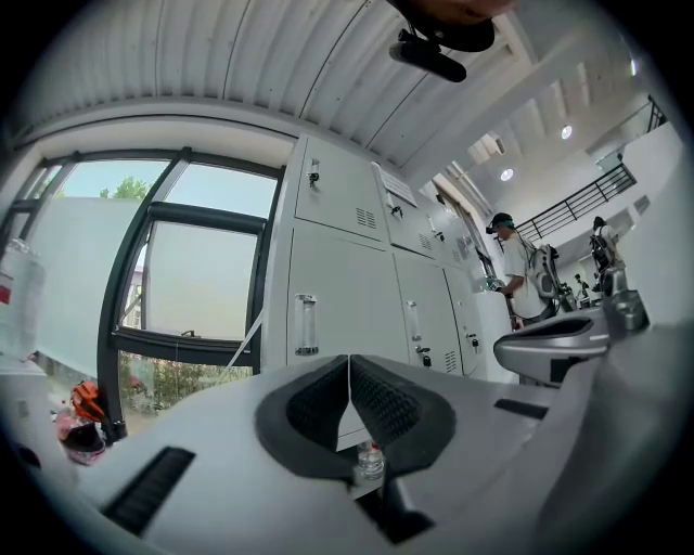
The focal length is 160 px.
Prompt: From where this photo was taken, how far away is the grey lockers at (x=335, y=292), in millimeters?
Response: 330 millimetres.

Prompt: From where this photo was taken, how far away is point (x=405, y=141), in millimeters?
Response: 1341 millimetres.

Prompt: From where this photo was taken, how far away is point (x=406, y=157), in millimeters?
Response: 1521 millimetres.

Prompt: From where this photo was taken, how far away is point (x=271, y=330), in millimeters?
Response: 246 millimetres.

